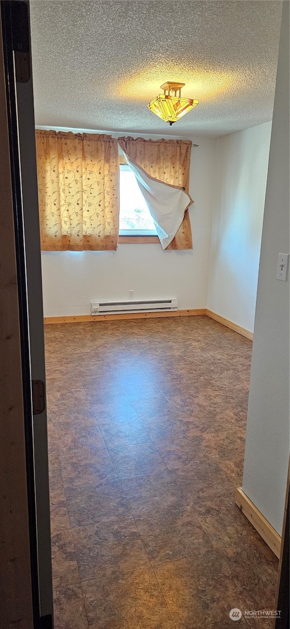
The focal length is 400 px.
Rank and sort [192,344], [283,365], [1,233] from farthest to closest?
[192,344], [283,365], [1,233]

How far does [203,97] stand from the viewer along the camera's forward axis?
3238mm

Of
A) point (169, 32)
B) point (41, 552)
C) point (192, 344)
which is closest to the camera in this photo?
point (41, 552)

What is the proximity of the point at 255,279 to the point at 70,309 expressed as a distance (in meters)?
2.34

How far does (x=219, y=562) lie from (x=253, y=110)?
3.55 m

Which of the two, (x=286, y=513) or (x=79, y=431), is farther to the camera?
(x=79, y=431)

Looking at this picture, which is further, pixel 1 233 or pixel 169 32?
pixel 169 32

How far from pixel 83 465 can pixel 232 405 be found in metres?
1.29

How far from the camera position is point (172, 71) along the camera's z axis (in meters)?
2.64

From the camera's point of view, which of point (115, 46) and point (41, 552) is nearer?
point (41, 552)

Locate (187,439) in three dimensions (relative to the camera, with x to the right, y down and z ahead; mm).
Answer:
(280, 817, 2650)

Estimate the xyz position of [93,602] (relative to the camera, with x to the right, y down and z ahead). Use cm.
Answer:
(-20, 109, 153)

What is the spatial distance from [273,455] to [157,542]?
651 mm

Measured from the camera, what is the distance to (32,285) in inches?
40.7

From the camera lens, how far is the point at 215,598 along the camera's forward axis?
1558 mm

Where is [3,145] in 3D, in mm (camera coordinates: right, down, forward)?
(-298, -356, 853)

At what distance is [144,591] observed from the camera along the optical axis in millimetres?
1582

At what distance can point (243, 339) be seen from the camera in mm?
4730

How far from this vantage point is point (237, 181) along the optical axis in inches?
189

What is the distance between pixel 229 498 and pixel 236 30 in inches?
93.4

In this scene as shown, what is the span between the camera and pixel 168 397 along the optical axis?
3250 millimetres

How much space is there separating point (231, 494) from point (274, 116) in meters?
1.82

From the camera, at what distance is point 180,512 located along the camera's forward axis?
200cm
